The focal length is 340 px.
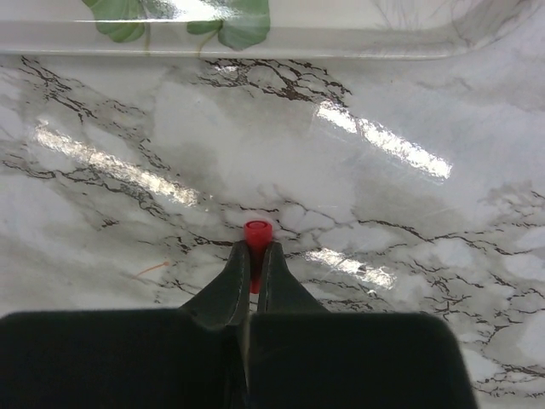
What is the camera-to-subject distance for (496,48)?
0.422 ft

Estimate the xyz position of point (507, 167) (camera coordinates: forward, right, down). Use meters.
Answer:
(0.144, 0.101, -0.017)

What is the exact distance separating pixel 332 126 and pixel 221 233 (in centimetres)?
6.7

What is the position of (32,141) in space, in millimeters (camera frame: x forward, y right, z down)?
(136, -99, -27)

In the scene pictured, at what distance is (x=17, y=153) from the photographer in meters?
0.14

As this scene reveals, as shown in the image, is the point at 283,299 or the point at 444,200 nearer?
the point at 283,299

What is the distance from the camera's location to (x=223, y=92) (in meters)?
0.13

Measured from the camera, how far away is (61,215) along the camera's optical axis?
14.6 centimetres

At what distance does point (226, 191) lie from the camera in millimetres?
144

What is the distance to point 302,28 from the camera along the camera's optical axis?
0.12m

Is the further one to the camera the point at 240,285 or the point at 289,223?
the point at 289,223

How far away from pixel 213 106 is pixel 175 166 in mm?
30

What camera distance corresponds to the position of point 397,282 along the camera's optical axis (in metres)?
0.16

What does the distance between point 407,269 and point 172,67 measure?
136 millimetres

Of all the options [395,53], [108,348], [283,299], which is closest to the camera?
[108,348]

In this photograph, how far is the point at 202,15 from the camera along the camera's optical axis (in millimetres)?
118

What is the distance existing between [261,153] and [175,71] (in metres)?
0.05

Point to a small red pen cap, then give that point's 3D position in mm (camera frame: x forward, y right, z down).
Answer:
(258, 232), at (145, -7, 11)
